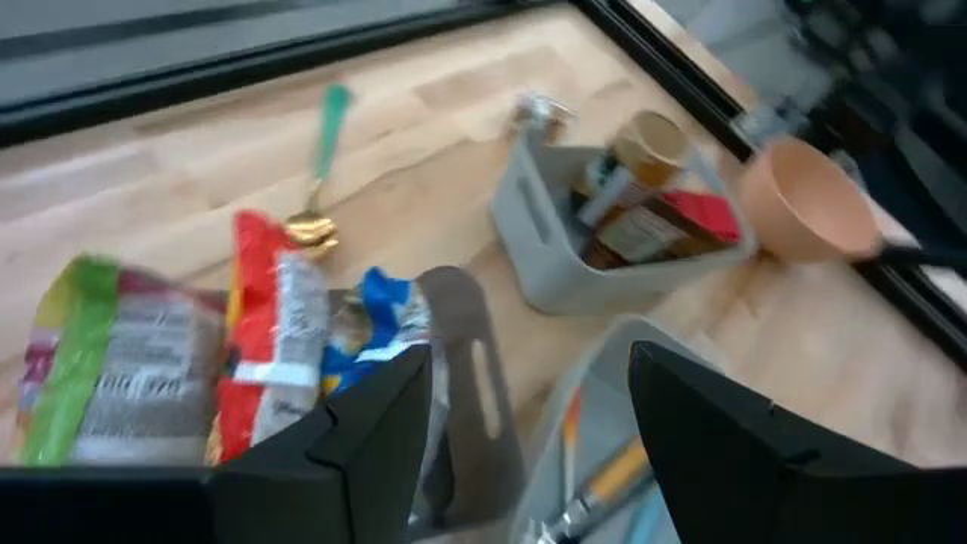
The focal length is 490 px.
**Fingertips to the jar @ (x=642, y=234), what's the distance? (in millimeters)**
285

**In the image seen by the wrist camera, must the arm shift upward or downward to aim at the dark bin @ (x=460, y=377)?**
down

**I want to know how far the dark bin @ (x=460, y=377) is from the camera. (in millimeters)**
296

**left or right of the gripper, the dark bin @ (x=460, y=377)?**
left

